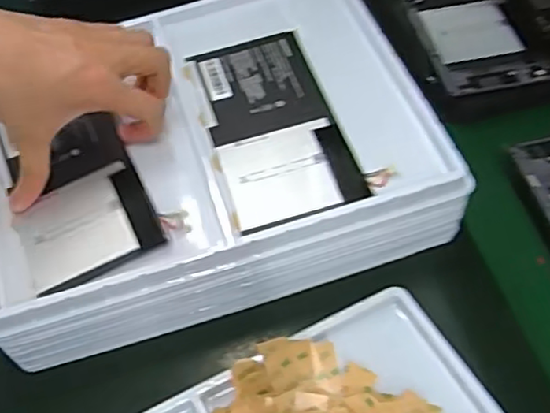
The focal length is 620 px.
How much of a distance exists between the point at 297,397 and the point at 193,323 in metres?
0.099

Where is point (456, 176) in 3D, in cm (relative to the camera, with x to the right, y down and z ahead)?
(11.7, -1.9, 41.5)

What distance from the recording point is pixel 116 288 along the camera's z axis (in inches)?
15.11

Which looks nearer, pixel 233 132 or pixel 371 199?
pixel 371 199

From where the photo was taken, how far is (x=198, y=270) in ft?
1.291

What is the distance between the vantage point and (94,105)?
397 millimetres

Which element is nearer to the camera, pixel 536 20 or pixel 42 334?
pixel 42 334

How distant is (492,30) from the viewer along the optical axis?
58.4 cm

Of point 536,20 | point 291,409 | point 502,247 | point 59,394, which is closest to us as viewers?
point 291,409

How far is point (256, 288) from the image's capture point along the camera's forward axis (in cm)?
43.4

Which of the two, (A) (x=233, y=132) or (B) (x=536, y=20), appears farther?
(B) (x=536, y=20)

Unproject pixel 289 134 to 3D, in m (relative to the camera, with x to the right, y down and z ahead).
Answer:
(0.009, -0.051, 0.450)

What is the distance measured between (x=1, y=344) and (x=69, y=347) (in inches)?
1.84

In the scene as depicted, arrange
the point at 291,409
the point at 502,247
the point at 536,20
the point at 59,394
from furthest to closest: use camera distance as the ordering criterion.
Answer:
the point at 536,20
the point at 502,247
the point at 59,394
the point at 291,409

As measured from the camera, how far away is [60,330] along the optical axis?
0.393 meters

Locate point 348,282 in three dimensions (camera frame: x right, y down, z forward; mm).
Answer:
(53, 56, 462)

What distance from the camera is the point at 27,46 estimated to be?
0.368 meters

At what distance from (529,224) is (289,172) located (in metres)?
0.192

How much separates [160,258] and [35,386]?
0.137m

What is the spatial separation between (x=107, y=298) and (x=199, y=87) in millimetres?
184

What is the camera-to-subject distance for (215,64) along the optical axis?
1.607ft

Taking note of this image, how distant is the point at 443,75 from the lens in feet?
1.820

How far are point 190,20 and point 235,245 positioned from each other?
229 mm
